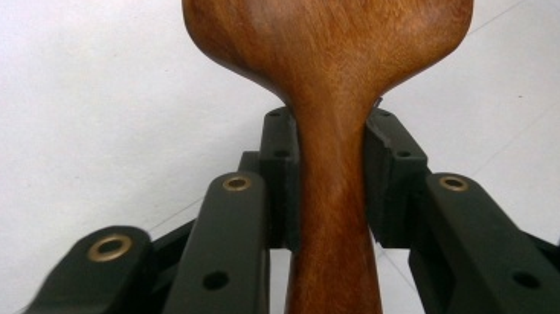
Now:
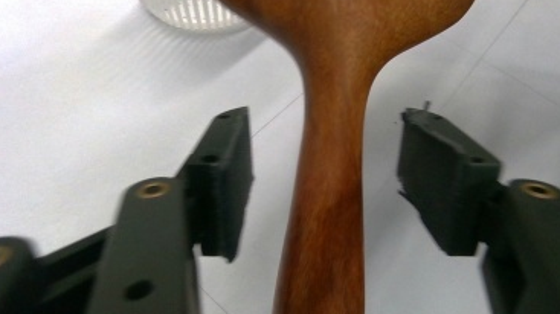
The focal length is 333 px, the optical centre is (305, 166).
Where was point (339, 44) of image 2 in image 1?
moved
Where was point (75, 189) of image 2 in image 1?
[240, 100]
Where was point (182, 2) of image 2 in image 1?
out of view
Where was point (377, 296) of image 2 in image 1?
hidden
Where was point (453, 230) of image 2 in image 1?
on the gripper
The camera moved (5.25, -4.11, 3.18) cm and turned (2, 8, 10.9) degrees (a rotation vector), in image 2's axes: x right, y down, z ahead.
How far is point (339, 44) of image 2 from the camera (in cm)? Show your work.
Same point in image 1: it moved, so can't triangulate
Depth ≈ 9.1 cm
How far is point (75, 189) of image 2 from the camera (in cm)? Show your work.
Same point in image 1: (240, 100)
Lens distortion: small
With the camera's turn undone = (240, 100) rotated by (-2, -8, -10.9) degrees = (180, 128)
Parallax in x = 180 - 75 = 105 px
Pixels from centre = 180 - 305 = -125 px
Depth = (focal length * move right - pixels from centre * move ahead) / parallax = (333 * 5.25 - (-125) * 3.18) / 105 = (1748.25 - (-397.5)) / 105 = 2145.75 / 105 = 20.4 cm
